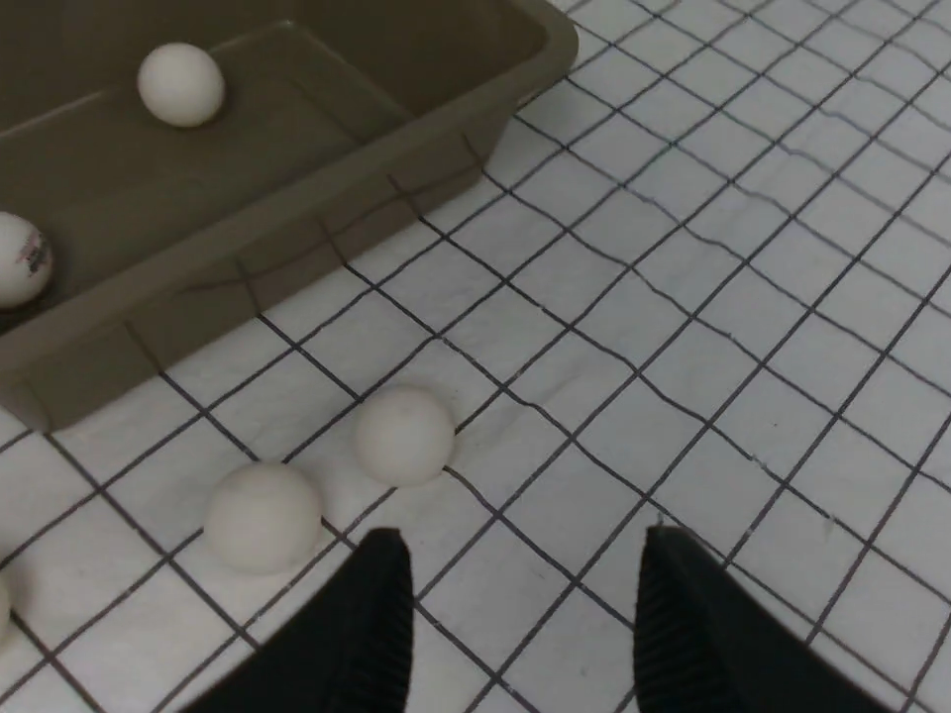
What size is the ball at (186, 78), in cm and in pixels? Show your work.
Physical size ~ 4.0 cm
Endpoints: (152, 113), (210, 55)
Apparent size = sqrt((210 - 152)**2 + (113 - 55)**2) = 82 px
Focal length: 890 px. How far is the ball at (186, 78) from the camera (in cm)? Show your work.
Distance = focal length * physical size / apparent size = 890 * 4.0 / 82 = 43.4 cm
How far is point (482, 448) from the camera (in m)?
0.37
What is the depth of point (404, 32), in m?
0.47
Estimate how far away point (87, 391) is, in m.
0.34
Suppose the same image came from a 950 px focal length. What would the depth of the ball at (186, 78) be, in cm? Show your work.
Distance = focal length * physical size / apparent size = 950 * 4.0 / 82 = 46.3 cm
